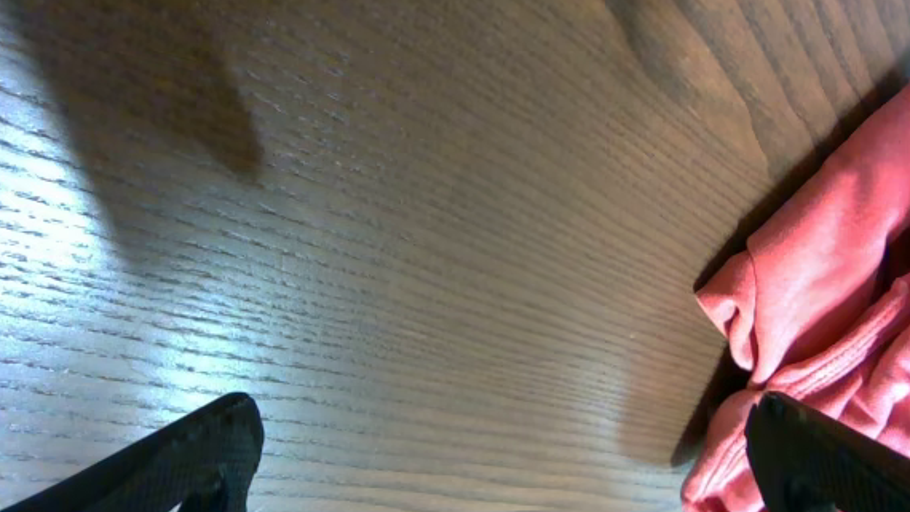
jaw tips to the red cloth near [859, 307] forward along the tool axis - 106 mm.
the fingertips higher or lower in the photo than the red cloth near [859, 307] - Lower.
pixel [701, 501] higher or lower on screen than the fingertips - Lower.
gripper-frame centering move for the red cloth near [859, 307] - 145 mm to the right, 47 mm down.
